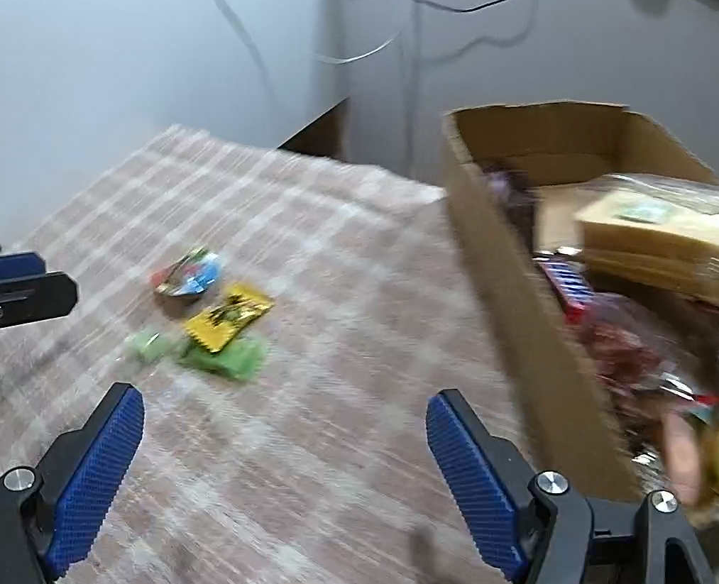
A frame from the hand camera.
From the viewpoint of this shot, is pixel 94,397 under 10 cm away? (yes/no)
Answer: No.
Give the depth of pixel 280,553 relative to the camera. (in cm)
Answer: The depth is 15.0 cm.
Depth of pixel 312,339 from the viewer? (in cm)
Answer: I'd say 22.5 cm.
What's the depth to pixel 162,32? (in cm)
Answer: Looks like 38.2 cm.
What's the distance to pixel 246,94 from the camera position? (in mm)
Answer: 538 mm or so.
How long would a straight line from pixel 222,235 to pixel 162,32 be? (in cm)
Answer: Roughly 28.9 cm in a straight line.
